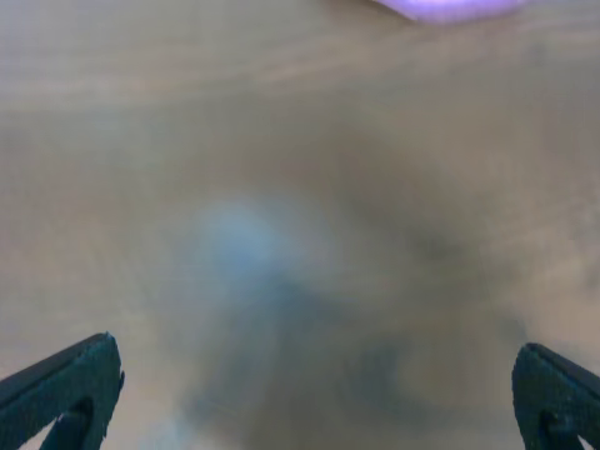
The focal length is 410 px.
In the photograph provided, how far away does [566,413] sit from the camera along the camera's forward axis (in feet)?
0.244

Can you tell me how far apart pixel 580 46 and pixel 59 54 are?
394 mm

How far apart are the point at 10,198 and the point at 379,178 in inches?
8.18

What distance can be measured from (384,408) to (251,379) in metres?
0.060

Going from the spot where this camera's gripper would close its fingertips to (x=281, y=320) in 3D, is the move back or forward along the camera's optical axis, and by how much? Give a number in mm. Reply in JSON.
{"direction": "forward", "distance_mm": 101}

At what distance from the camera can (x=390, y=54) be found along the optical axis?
299mm

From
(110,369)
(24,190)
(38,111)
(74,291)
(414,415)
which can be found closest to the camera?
(110,369)

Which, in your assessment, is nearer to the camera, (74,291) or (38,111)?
(74,291)

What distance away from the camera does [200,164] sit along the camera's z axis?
243 millimetres

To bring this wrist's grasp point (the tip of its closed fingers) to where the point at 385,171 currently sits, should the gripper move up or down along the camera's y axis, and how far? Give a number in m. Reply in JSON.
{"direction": "up", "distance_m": 0.067}

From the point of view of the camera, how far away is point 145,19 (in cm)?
31.1

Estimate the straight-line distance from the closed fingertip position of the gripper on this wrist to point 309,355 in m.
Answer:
0.097

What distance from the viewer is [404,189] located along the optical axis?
0.238m

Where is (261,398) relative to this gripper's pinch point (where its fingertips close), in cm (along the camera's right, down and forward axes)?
(-2.0, 4.2, 8.4)

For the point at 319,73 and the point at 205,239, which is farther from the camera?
the point at 319,73

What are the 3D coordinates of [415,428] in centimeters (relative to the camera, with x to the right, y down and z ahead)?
(5.0, 8.8, 17.4)

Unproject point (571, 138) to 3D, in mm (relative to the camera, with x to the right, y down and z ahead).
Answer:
(182, -58, 262)

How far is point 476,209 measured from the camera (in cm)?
23.2

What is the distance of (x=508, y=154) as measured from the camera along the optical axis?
0.253 m

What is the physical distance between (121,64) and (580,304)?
1.051 ft

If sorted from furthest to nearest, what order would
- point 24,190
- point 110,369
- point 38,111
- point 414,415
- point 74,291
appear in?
point 38,111
point 24,190
point 74,291
point 414,415
point 110,369

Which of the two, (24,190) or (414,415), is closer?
(414,415)

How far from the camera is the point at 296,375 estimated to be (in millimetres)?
184

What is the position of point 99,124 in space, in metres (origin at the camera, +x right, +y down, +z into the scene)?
(-0.125, -0.063, 0.256)

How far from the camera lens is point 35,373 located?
0.241 ft

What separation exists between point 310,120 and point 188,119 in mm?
78

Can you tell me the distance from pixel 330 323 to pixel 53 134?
0.664 feet
